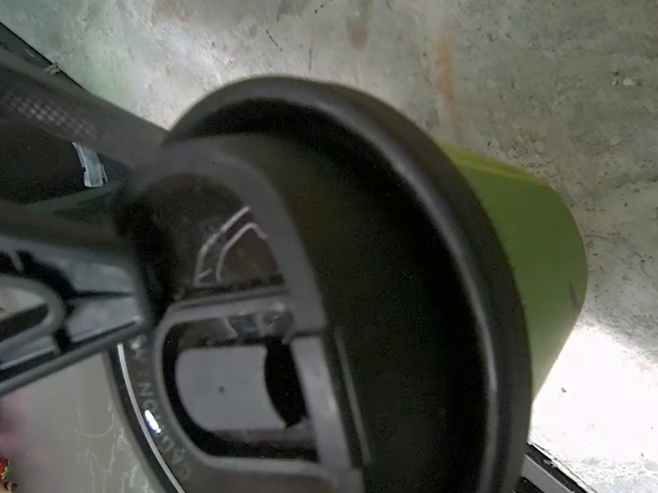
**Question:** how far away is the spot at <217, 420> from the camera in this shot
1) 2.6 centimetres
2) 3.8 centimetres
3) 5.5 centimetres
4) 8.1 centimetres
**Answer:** 4

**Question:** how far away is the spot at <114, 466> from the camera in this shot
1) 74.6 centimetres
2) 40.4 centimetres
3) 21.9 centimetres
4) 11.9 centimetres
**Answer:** 2

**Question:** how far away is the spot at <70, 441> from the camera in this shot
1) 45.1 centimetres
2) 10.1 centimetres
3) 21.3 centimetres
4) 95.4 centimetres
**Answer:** 1

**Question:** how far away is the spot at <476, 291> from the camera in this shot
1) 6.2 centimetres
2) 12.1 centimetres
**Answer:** 1

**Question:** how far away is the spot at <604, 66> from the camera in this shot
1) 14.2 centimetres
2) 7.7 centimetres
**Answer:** 1

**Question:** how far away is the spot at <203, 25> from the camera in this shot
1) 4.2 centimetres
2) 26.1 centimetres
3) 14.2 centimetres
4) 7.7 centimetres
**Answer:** 2

